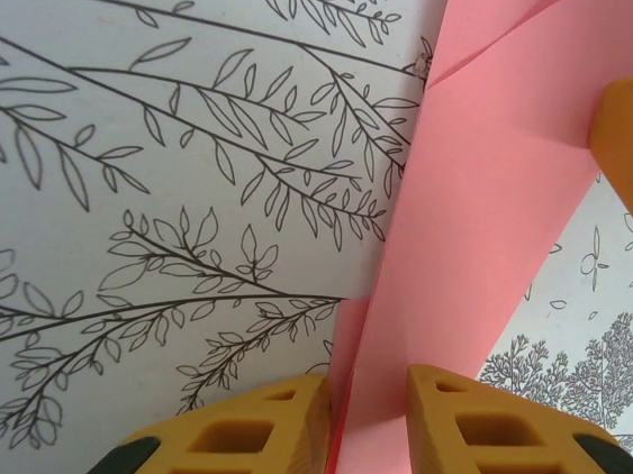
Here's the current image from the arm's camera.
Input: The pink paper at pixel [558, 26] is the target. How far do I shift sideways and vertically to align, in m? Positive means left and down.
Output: [-0.039, -0.070]
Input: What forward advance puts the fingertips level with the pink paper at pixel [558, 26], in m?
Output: 0.029
